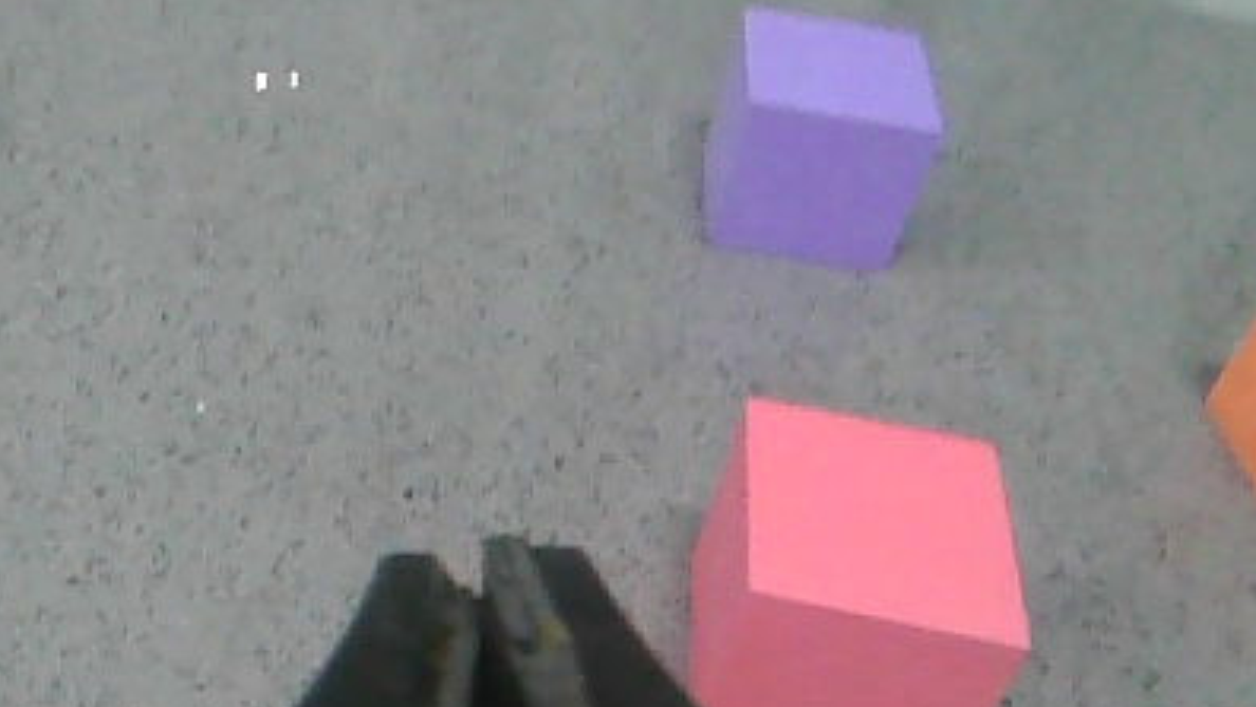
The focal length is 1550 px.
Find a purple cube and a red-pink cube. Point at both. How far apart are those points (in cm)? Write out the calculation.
Purple cube: at (829, 134), depth ≈ 47.5 cm
Red-pink cube: at (857, 578), depth ≈ 32.9 cm
Offset in the image plane ≈ 11.3 cm
Depth offset = 47.5 - 32.9 = 14.6 cm
Distance = sqrt(offset in the image plane^2 + depth offset^2) = sqrt(11.3^2 + 14.6^2) = 18.5 cm
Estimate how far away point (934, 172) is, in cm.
55.9
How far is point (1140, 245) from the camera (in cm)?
54.2
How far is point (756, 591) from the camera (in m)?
0.323
